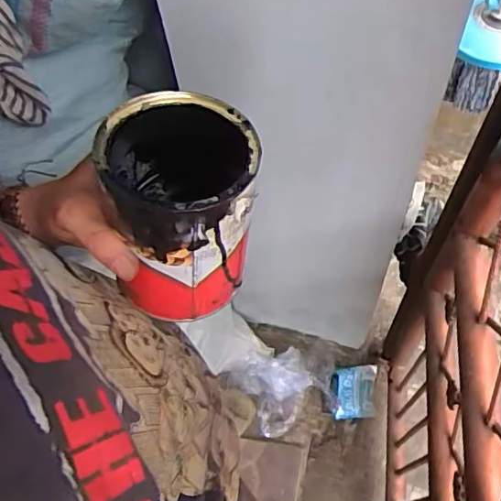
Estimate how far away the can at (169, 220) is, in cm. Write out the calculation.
Edge pixels: (176, 91), (176, 322)
True size ≈ 15.9 cm
Size in pixels = 322 - 91 = 231 px
Focal length ≈ 550 px
Depth = focal length × true size / size in pixels = 550 × 15.9 / 231 = 37.9 cm
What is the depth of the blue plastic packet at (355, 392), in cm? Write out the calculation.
Edge pixels: (352, 366), (352, 420)
True size ≈ 14.0 cm
Size in pixels = 420 - 366 = 54 px
Depth = focal length × true size / size in pixels = 550 × 14.0 / 54 = 142.6 cm
